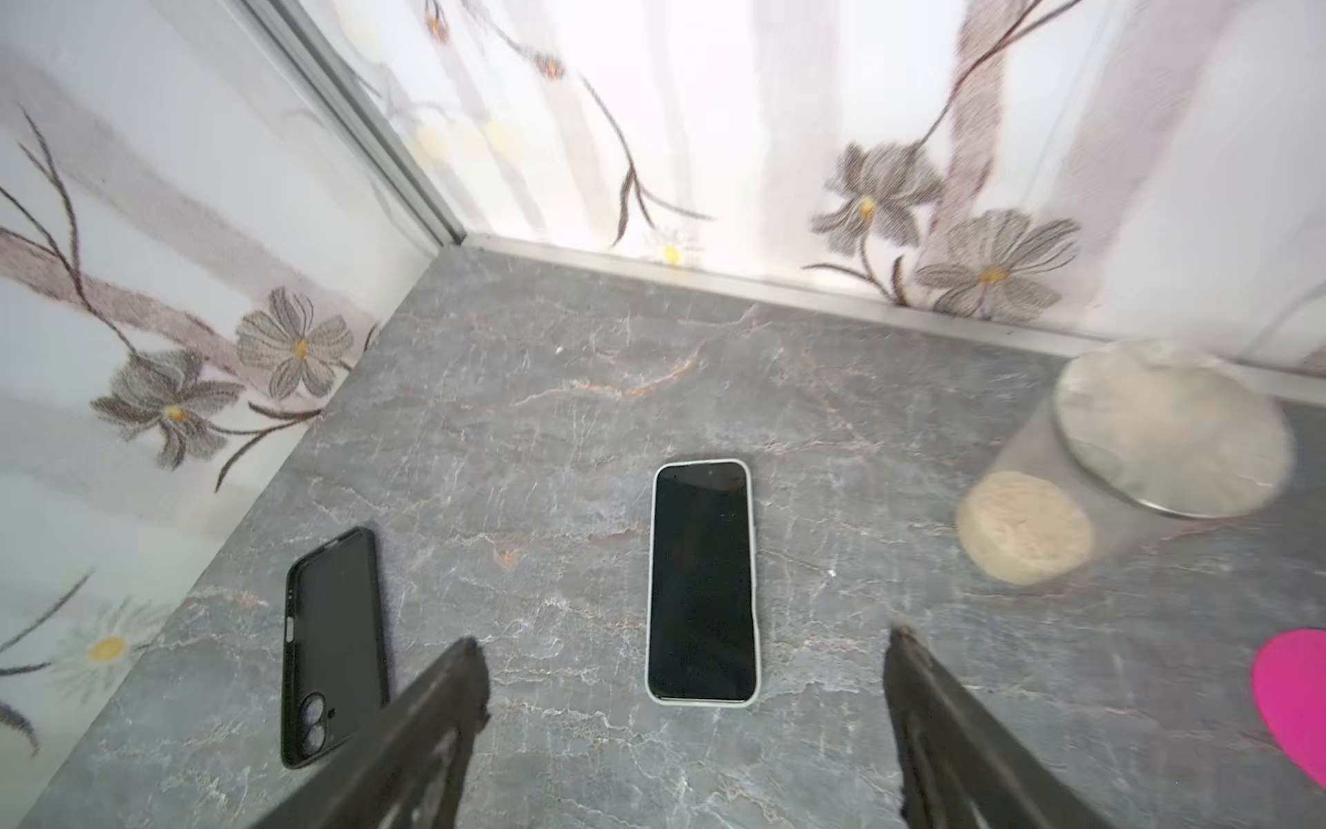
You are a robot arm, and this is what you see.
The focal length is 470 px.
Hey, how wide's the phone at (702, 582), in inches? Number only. 2.9
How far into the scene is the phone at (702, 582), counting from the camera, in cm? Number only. 31.9
